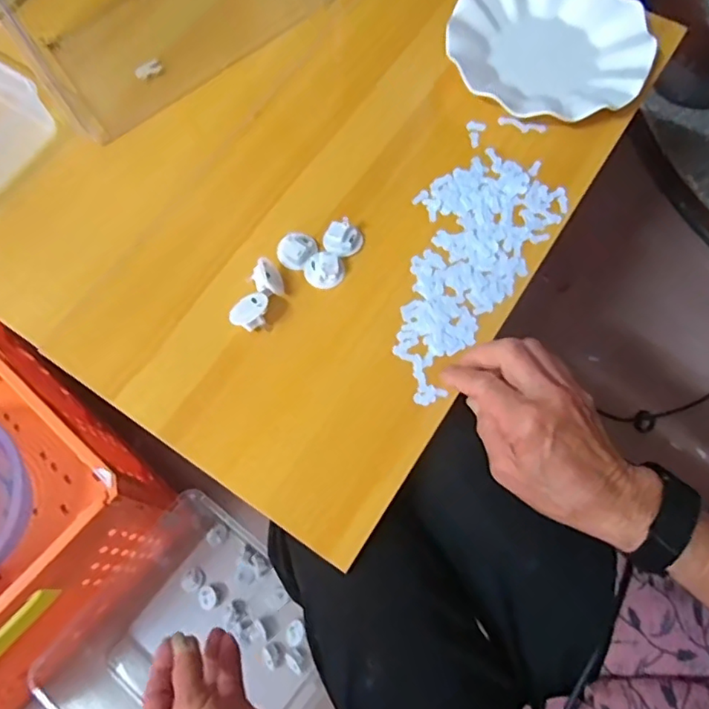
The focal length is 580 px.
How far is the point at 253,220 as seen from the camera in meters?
0.508

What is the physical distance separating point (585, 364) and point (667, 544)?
661mm

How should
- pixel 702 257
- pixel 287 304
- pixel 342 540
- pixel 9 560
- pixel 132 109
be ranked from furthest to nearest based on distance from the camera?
pixel 702 257 > pixel 9 560 > pixel 132 109 > pixel 287 304 > pixel 342 540

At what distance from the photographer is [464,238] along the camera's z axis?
1.595ft

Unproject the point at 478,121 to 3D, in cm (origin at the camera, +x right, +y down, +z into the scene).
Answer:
(11.4, -21.4, 53.1)

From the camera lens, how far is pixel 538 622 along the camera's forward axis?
0.453m

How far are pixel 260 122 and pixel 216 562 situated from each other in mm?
632

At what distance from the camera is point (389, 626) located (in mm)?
413

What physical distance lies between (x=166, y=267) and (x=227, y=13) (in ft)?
0.987

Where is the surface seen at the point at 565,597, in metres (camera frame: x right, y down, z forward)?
(0.166, 0.192, 0.457)

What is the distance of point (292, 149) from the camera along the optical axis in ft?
1.730

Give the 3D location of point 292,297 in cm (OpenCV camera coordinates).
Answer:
(-5.0, -4.6, 47.0)

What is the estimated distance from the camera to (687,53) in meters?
0.900

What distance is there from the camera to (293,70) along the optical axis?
55.9cm

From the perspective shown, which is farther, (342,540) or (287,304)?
(287,304)

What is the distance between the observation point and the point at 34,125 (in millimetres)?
544

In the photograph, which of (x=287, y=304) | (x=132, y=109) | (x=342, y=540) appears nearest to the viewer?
(x=342, y=540)

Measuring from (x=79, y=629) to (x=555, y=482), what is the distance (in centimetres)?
75.6

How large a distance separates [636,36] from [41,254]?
0.576 meters

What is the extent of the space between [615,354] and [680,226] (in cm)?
32.1

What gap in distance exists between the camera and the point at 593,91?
528 mm

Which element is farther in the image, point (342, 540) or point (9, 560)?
point (9, 560)

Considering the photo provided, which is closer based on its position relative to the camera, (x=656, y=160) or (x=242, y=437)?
(x=242, y=437)
